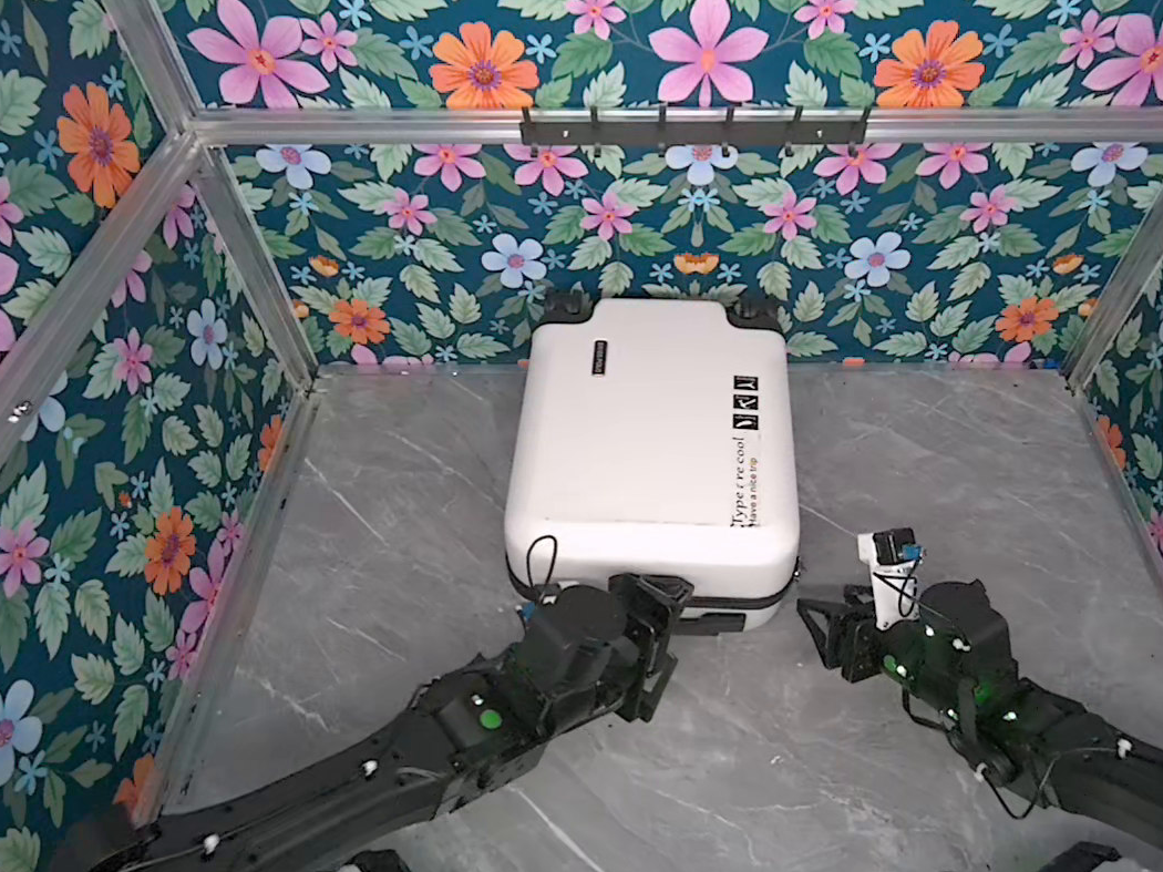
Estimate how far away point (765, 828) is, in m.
0.824
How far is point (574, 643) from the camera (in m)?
0.583
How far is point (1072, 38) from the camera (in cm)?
88.3
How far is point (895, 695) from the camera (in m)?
0.907
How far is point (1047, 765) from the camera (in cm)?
59.6
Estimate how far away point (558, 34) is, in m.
0.872
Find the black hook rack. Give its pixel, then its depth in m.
(593, 132), 0.933 m
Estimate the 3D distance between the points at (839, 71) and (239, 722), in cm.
98.7
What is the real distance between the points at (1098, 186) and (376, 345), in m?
1.022
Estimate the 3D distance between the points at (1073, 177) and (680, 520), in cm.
67.9
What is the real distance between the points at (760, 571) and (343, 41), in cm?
72.0
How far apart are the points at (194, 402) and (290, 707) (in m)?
0.391
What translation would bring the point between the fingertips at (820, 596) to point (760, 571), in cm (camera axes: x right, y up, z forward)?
-6.9, 3.3, -4.0
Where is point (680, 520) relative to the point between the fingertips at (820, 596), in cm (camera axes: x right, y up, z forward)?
-15.0, 8.7, -5.6
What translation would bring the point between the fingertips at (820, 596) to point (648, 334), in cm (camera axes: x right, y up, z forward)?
-18.3, 29.1, 9.1
